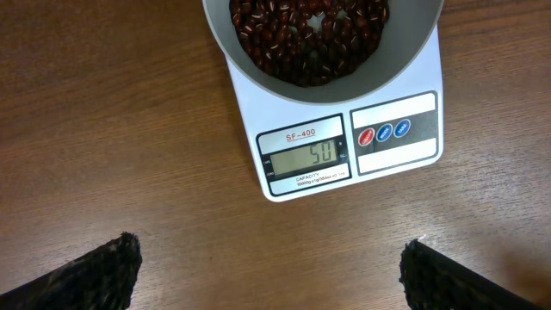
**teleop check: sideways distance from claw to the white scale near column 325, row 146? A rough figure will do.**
4cm to the right to line up with the white scale near column 325, row 146.

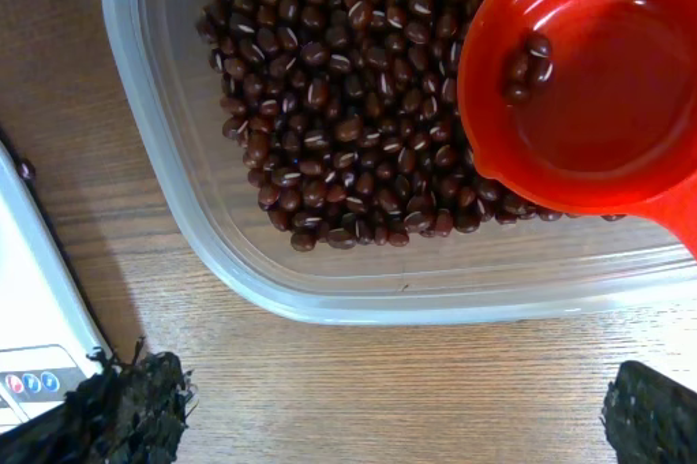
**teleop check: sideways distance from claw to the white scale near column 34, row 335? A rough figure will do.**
19cm to the left to line up with the white scale near column 34, row 335.

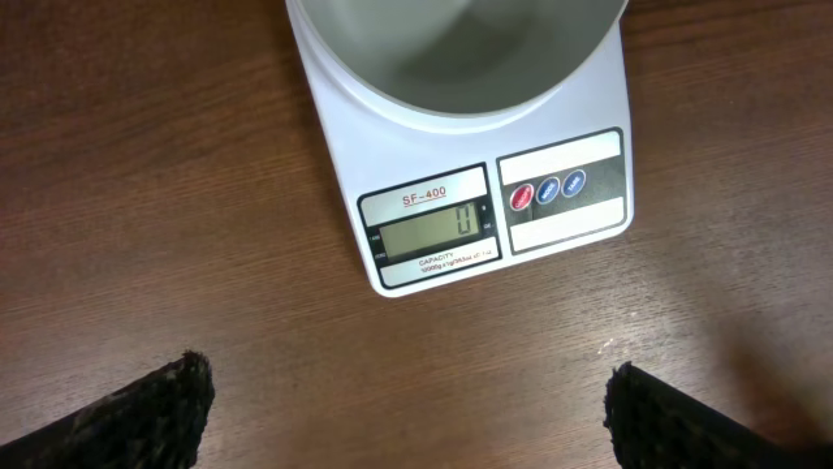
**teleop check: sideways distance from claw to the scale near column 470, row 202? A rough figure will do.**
3cm to the right to line up with the scale near column 470, row 202.

